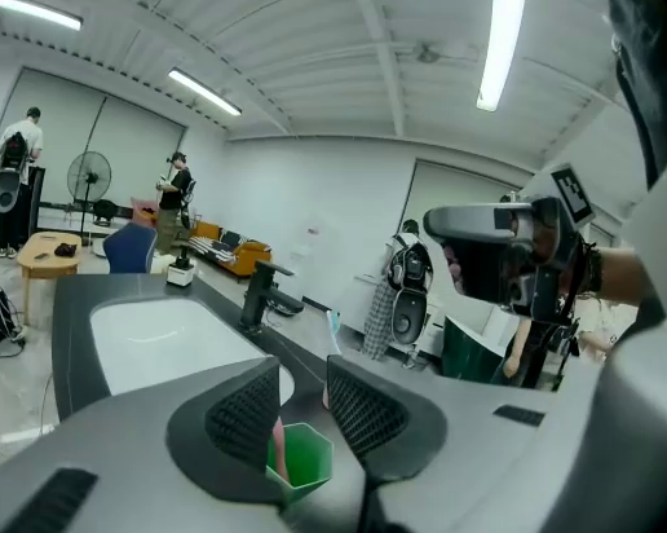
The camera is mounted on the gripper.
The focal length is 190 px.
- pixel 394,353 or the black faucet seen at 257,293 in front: The black faucet seen at 257,293.
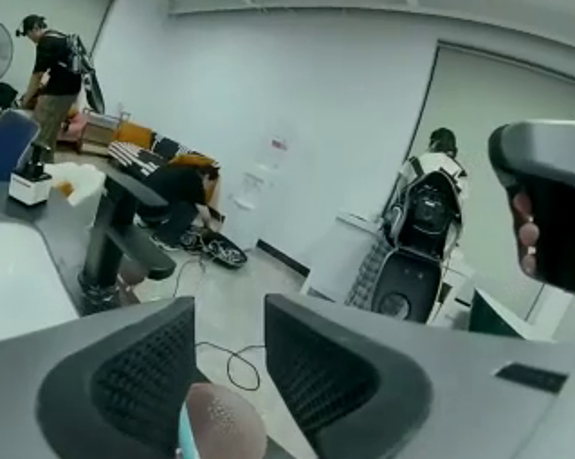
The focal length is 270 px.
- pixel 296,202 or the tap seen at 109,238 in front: The tap seen at 109,238.
